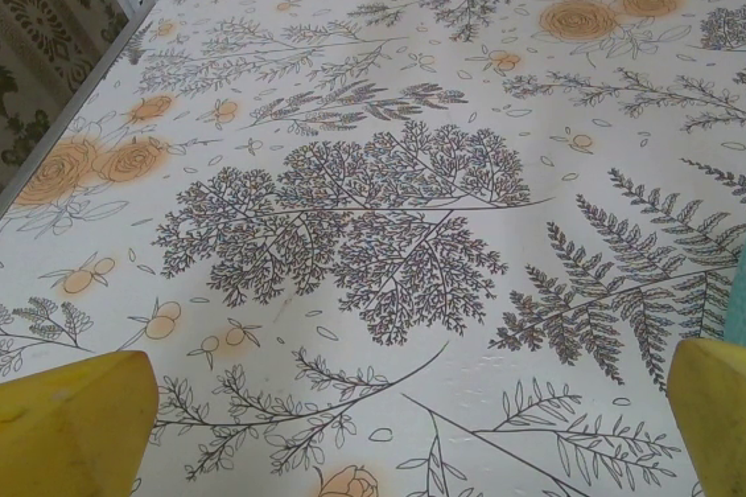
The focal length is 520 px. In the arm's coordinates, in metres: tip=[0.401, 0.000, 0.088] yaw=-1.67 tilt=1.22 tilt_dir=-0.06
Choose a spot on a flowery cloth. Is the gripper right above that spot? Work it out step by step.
Flowery cloth: pixel (409, 185)
Going straight down, the gripper lands at: (440, 477)
Error right in the picture: about -0.006 m
Error up in the picture: about 0.109 m
Picture right, in the arm's axes = (cos(yaw), sin(yaw)) = (cos(-1.67), sin(-1.67)) = (-0.099, -0.995)
Picture up, in the arm's axes = (-sin(yaw), cos(yaw)) = (0.995, -0.099)
Move = error right * picture right + error up * picture up = -0.006 * (-0.099, -0.995) + 0.109 * (0.995, -0.099) = (0.109, -0.005) m
Goal = tip + move = (0.401, 0.000) + (0.109, -0.005) = (0.510, -0.005) m
Length of the move = sqrt(0.109^2 + (-0.005)^2) = 0.109 m
Lined up (within 0.02 m)? 0.109 >= 0.02, so no
